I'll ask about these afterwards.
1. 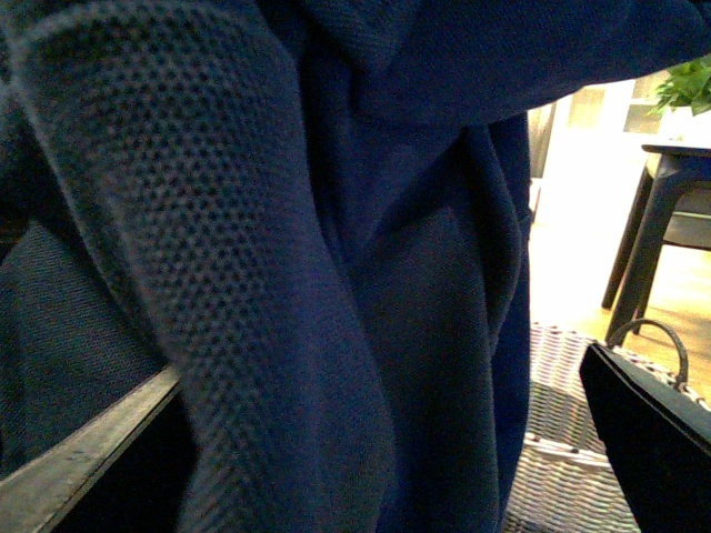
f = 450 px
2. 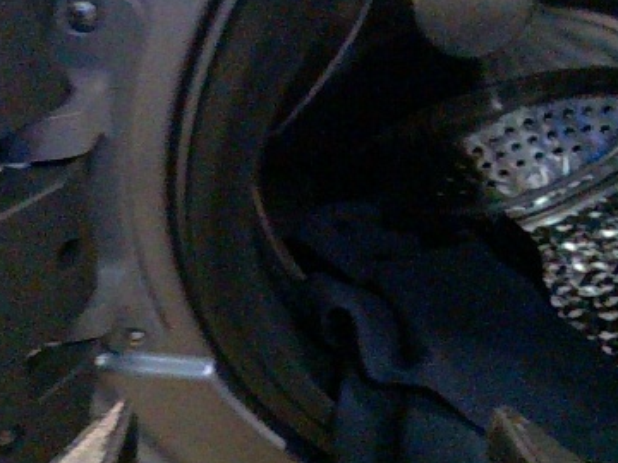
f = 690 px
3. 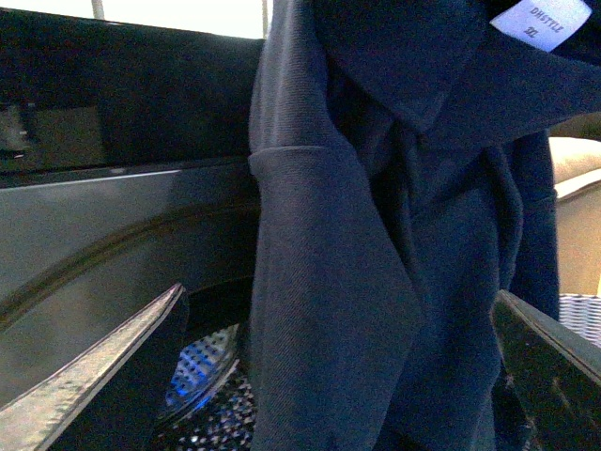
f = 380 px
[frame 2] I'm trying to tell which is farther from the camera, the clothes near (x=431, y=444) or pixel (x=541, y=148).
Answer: pixel (x=541, y=148)
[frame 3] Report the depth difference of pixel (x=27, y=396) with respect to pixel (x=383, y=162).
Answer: about -4.0 inches
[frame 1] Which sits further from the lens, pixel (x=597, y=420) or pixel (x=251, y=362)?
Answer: pixel (x=597, y=420)
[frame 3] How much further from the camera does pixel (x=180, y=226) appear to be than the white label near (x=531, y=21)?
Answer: about 3.1 inches
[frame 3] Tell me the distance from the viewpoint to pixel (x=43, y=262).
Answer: about 7.1 inches
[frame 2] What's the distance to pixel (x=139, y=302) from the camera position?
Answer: about 12.3 inches
